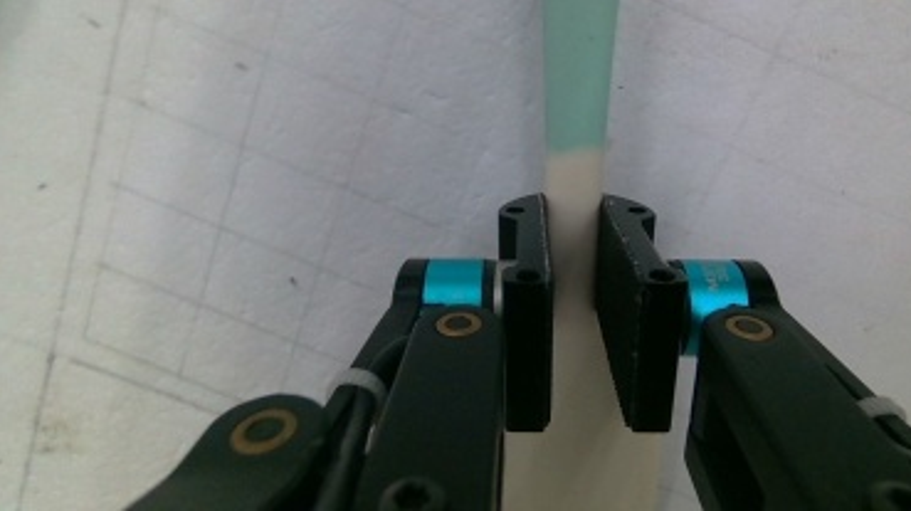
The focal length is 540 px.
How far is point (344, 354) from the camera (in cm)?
12.5
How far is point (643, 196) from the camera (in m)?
0.113
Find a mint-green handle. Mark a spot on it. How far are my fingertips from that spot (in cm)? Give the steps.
Where the fingertips would meet: pixel (566, 249), depth ≈ 11.4 cm
Mint-green handle: pixel (576, 90), depth ≈ 8.5 cm
Forward = object depth - fingertip depth = 8.5 - 11.4 = -2.9 cm
Right of the fingertips ≈ -0.1 cm
Down from the fingertips ≈ -2.7 cm
Straight-line distance = √(forward² + right² + down²) = √((-2.9)² + (-0.1)² + (-2.7)²) = 4.0 cm
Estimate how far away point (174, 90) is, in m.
0.112
